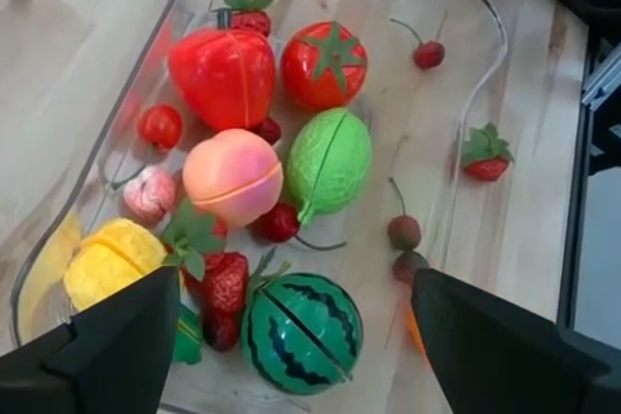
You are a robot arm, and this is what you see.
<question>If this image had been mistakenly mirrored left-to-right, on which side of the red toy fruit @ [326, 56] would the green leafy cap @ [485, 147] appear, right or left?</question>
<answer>Left.</answer>
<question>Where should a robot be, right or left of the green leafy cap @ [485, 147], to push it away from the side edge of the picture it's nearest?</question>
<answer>Right.</answer>
